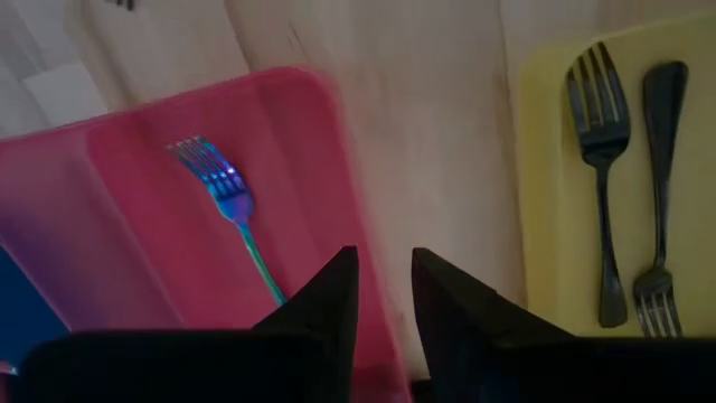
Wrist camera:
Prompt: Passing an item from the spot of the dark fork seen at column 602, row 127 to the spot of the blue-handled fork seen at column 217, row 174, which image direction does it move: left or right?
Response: left

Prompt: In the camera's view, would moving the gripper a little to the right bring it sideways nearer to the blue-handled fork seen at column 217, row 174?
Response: no

